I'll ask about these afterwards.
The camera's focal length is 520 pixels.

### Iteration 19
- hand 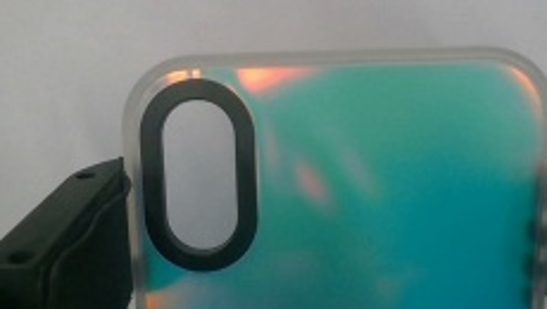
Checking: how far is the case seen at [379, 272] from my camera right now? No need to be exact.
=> 0.09 metres, roughly.
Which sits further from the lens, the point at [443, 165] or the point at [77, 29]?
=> The more distant is the point at [77, 29].
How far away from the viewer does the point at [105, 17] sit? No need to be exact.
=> Approximately 0.15 metres.
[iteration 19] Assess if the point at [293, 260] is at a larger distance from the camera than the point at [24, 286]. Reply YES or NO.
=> YES

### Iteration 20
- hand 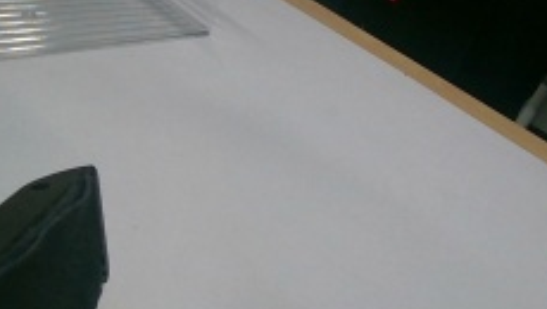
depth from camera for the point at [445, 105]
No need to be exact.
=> Depth: 0.44 metres.
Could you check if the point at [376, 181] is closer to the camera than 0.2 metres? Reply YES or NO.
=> NO
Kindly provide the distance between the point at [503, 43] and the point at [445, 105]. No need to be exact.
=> The distance is about 1.36 metres.
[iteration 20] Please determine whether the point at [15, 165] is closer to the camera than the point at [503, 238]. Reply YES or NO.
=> YES

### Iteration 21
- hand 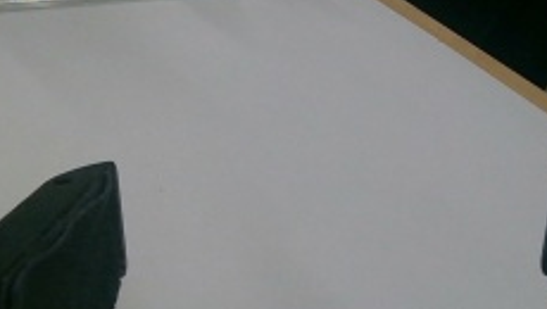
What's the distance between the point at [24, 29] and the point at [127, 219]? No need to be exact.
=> About 0.14 metres apart.
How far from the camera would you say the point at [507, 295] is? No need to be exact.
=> 0.24 metres or so.
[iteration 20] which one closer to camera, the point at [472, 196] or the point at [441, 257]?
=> Should be the point at [441, 257].
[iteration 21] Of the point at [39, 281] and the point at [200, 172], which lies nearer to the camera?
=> Pretty sure it's the point at [39, 281].
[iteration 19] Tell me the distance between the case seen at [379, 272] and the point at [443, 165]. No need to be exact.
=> About 0.02 metres.
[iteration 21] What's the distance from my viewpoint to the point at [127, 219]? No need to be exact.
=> Approximately 0.20 metres.
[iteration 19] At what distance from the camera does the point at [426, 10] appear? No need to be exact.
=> It's about 0.15 metres away.
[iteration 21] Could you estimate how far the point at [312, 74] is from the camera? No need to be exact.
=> Its depth is about 0.34 metres.
